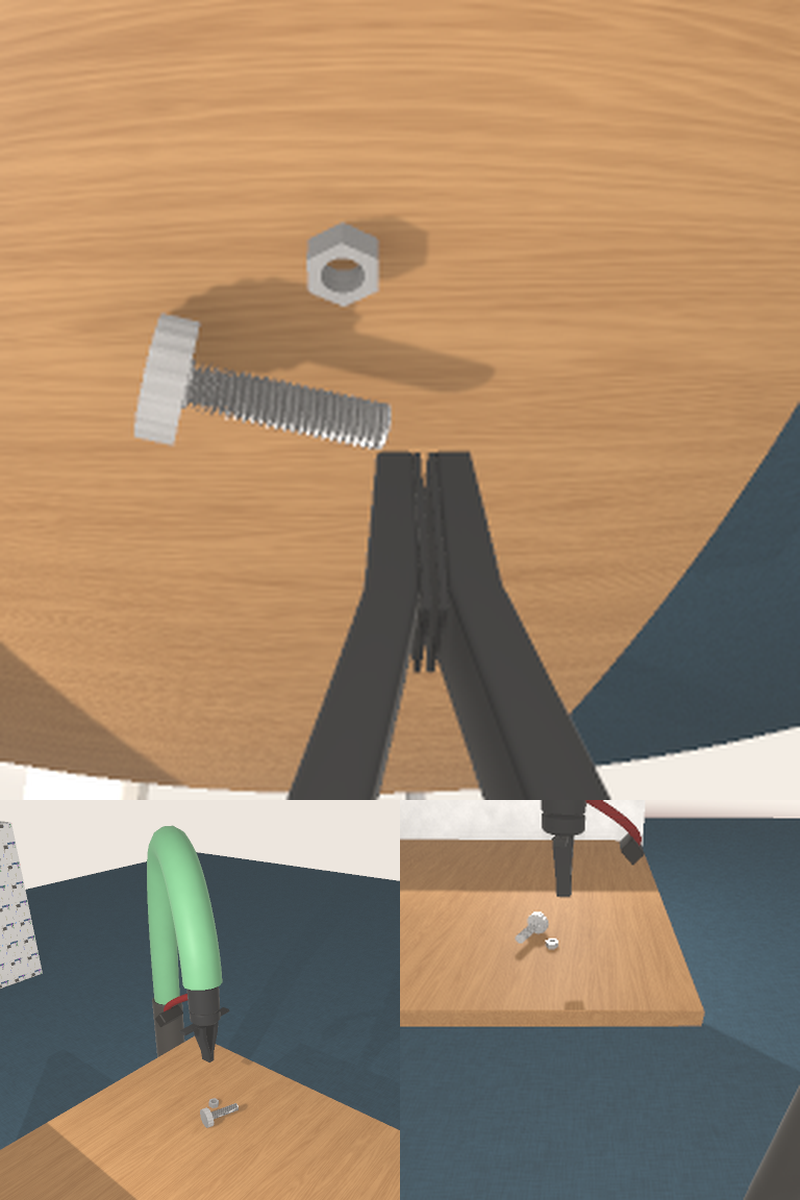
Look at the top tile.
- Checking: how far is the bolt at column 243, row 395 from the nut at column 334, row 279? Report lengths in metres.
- roughly 0.044 m
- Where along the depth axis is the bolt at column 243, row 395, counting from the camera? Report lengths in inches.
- roughly 8.0 in
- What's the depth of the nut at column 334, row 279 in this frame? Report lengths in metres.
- roughly 0.195 m
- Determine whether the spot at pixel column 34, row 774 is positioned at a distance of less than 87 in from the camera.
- yes
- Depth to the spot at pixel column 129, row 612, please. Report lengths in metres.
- roughly 0.379 m
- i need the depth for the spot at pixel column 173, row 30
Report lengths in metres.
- roughly 0.141 m
